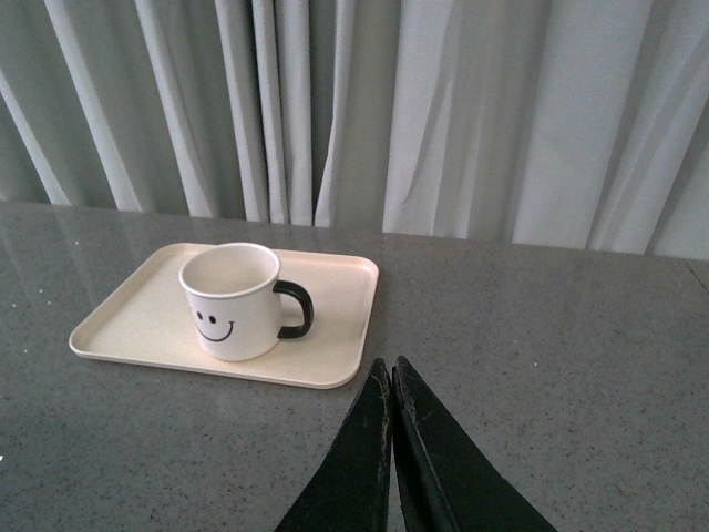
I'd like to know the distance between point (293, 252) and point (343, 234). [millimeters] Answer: Approx. 104 mm
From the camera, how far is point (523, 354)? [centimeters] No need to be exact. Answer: Approx. 45 cm
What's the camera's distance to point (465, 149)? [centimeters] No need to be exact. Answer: Approx. 58 cm
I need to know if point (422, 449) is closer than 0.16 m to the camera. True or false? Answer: True
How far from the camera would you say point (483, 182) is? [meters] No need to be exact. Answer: Approx. 0.61 m
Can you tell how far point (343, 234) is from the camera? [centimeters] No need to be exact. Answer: Approx. 67 cm
